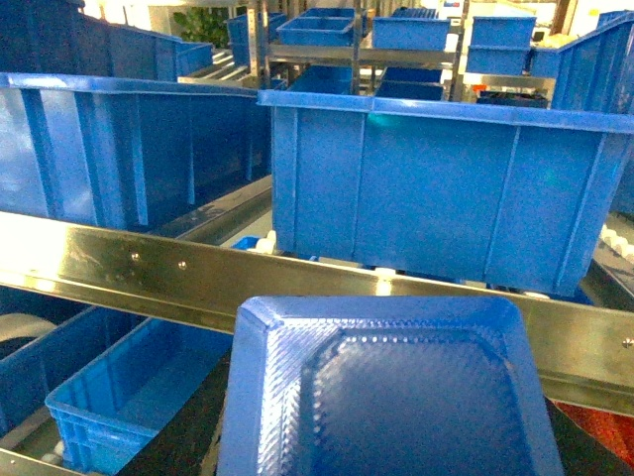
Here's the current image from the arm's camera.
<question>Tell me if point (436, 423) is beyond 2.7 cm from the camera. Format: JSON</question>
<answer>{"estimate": true}</answer>
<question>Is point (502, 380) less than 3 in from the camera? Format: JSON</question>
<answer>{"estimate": true}</answer>
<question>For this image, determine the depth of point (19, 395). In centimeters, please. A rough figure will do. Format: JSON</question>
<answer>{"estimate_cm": 81}</answer>
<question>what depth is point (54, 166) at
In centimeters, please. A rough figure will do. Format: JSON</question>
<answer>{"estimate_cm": 41}</answer>
